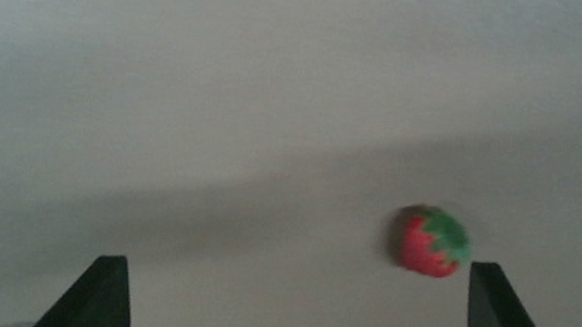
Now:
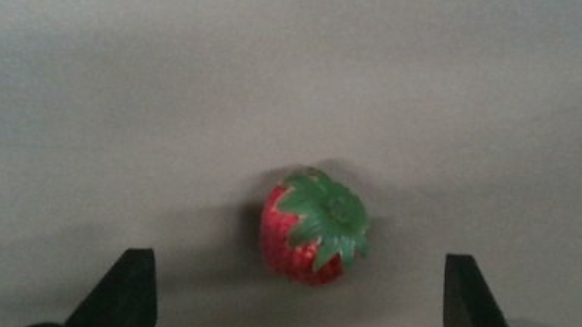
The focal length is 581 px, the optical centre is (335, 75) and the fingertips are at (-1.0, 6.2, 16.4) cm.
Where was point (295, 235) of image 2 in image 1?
[432, 248]
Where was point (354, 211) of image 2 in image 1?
[464, 233]
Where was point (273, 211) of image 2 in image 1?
[416, 233]
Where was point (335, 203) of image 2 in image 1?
[453, 228]
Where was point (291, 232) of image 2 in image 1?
[430, 246]
